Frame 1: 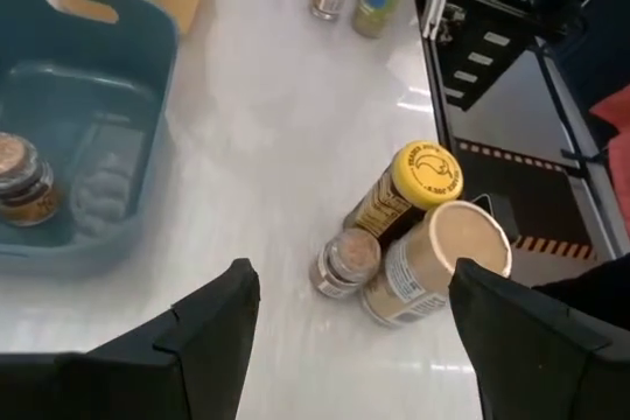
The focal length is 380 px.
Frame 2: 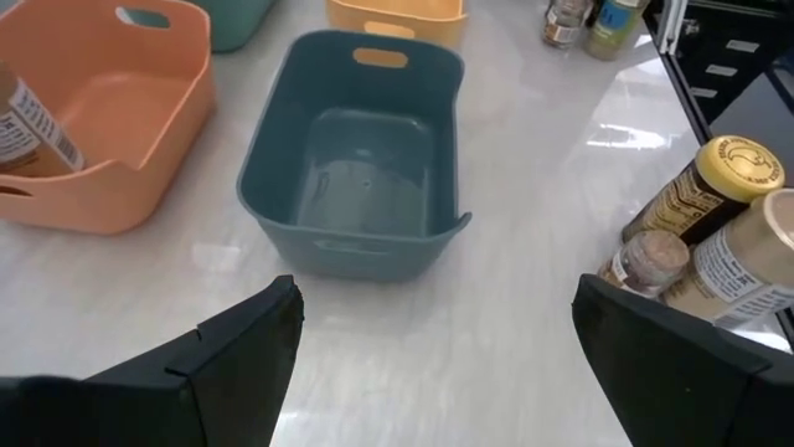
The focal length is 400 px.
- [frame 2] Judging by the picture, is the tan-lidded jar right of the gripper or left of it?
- right
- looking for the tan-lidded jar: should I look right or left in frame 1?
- right
